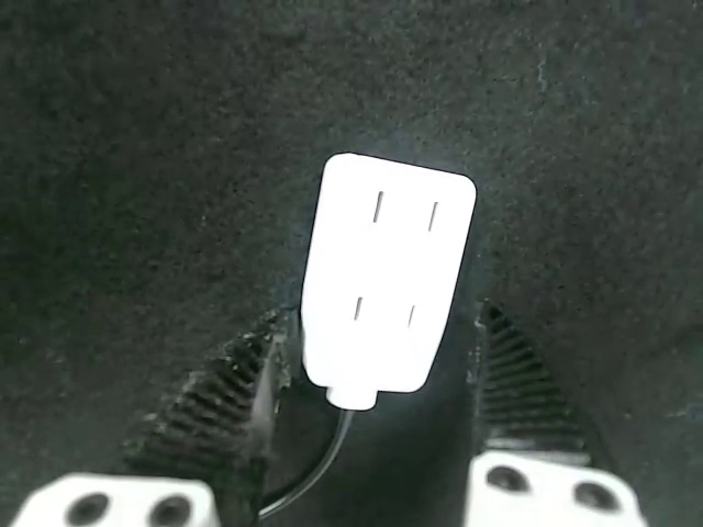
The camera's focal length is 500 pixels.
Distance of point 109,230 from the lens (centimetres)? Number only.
11.4

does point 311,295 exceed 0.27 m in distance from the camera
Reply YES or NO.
NO.

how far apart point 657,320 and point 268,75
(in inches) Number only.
4.7

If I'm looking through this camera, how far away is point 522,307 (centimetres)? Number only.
13.0

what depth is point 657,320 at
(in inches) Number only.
5.3

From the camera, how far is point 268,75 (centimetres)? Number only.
11.2

